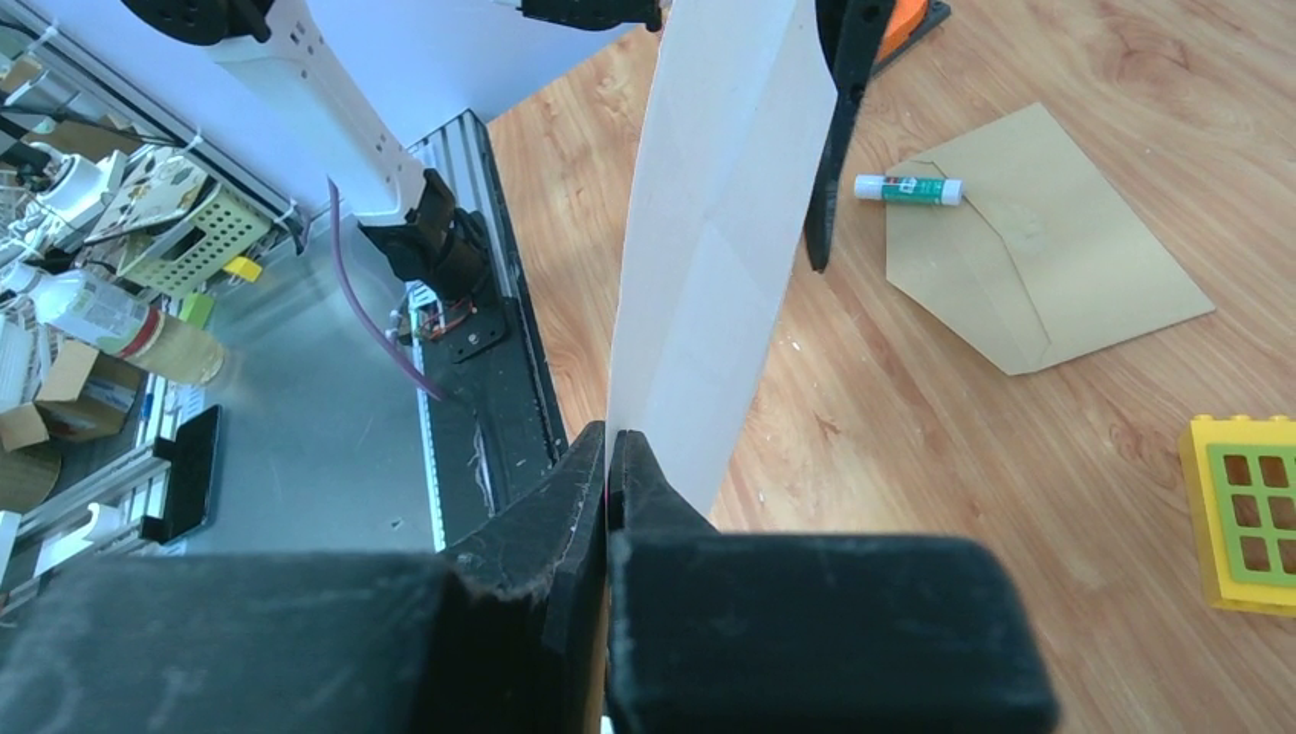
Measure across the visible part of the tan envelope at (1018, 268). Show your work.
Physical size: about 15.7 cm
Opposite edges: (950, 327), (1113, 187)
Size in the image = sqrt((1113 - 950)^2 + (327 - 187)^2) = 215 px
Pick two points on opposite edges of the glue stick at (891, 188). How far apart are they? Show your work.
Physical size: about 8.4 cm
Opposite edges: (853, 187), (961, 192)
Size in the image = sqrt((961 - 853)^2 + (192 - 187)^2) = 108 px
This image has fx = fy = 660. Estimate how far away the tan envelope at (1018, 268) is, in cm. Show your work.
Depth = focal length * physical size / size in the image = 660 * 15.7 / 215 = 48.2 cm
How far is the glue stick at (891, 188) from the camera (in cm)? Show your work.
Depth = focal length * physical size / size in the image = 660 * 8.4 / 108 = 51.3 cm
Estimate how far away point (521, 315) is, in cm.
67.6
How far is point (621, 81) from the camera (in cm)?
78.2
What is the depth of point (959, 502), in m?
0.426
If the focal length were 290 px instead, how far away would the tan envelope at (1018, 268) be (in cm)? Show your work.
Depth = focal length * physical size / size in the image = 290 * 15.7 / 215 = 21.2 cm
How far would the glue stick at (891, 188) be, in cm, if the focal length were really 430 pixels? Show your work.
Depth = focal length * physical size / size in the image = 430 * 8.4 / 108 = 33.4 cm
